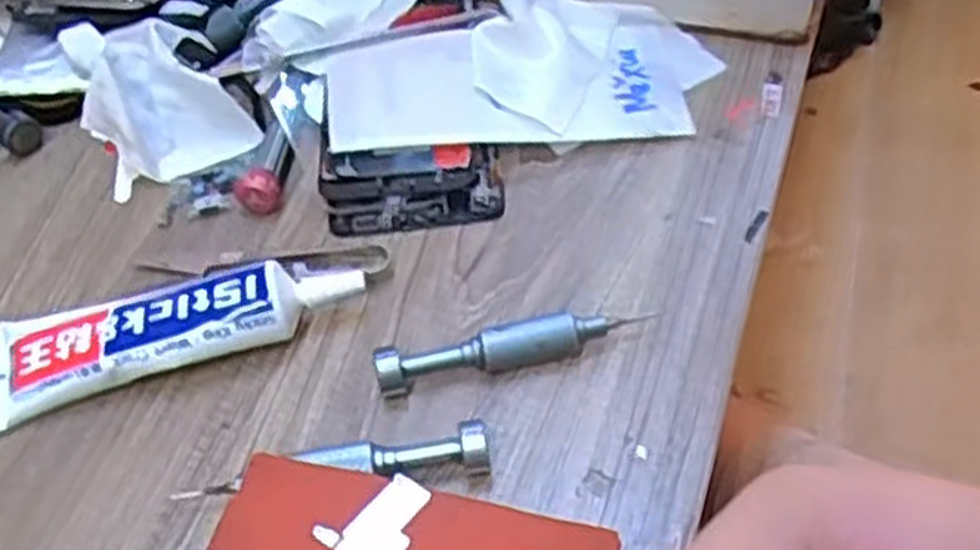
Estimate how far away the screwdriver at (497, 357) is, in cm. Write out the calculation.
Edges: (376, 374), (654, 315)
Real span across the line of sight ≈ 10.2 cm
Apparent span = √((654 - 376)² + (374 - 315)²) = 284 px
Focal length ≈ 1040 px
Depth = focal length · real span / apparent span = 1040 · 10.2 / 284 = 37.4 cm
